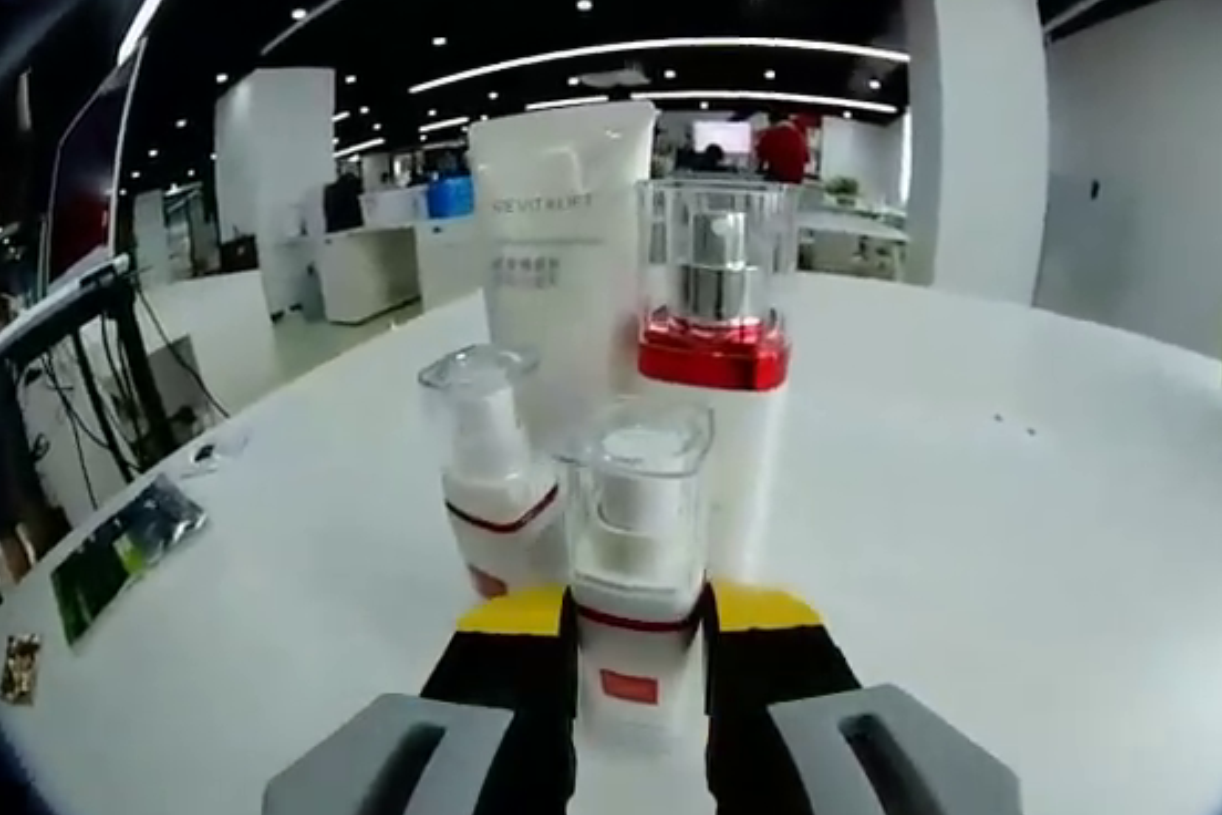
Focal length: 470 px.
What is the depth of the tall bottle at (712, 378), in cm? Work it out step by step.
Real size ≈ 3.6 cm
Opposite edges: (640, 376), (786, 382)
Size in pixels = sqrt((786 - 640)^2 + (382 - 376)^2) = 146 px
Depth = focal length * real size / size in pixels = 470 * 3.6 / 146 = 11.6 cm
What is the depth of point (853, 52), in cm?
343.3
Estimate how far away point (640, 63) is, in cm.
457.6
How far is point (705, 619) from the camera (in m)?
0.09
